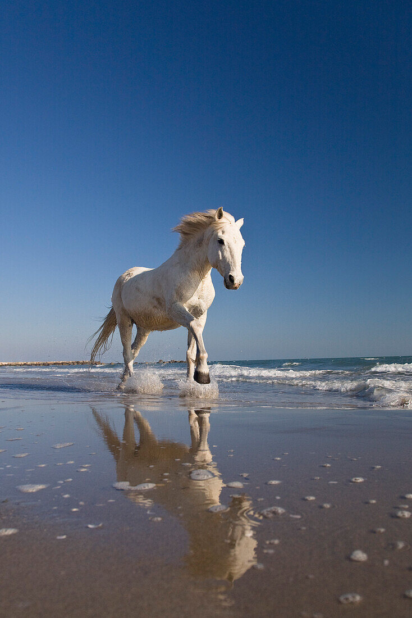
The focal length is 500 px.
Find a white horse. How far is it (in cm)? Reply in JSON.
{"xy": [177, 290], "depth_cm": 464.7}
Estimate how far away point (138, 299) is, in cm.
537.5
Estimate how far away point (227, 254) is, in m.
4.102
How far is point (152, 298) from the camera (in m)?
5.200
